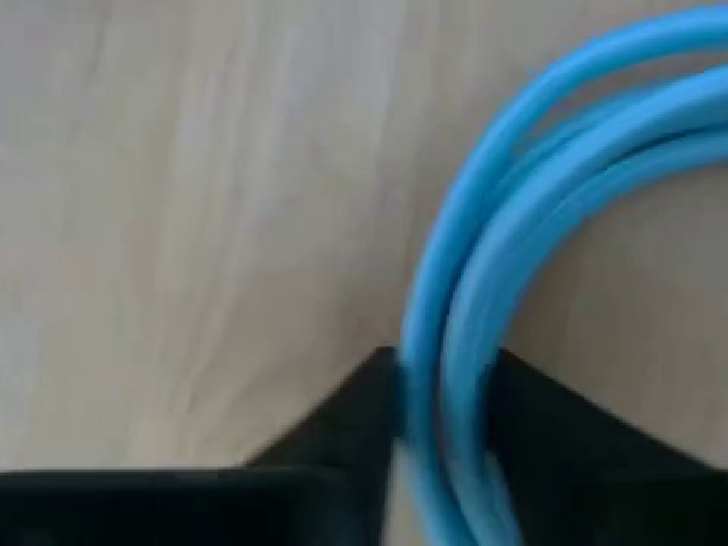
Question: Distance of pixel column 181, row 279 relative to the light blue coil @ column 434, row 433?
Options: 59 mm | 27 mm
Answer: 59 mm

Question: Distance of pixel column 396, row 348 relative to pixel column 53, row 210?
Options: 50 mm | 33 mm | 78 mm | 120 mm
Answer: 78 mm

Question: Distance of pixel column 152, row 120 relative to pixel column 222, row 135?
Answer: 15 mm

